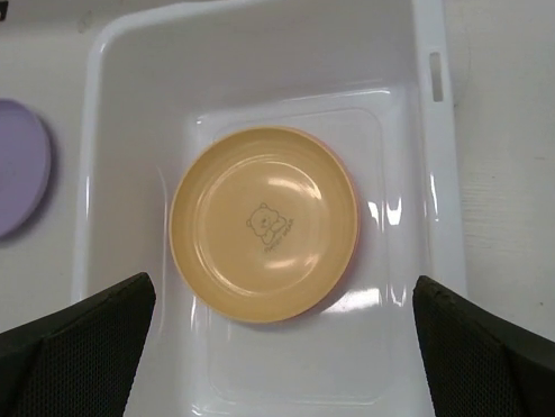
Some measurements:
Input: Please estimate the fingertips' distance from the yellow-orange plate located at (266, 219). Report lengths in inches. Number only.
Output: 12.3
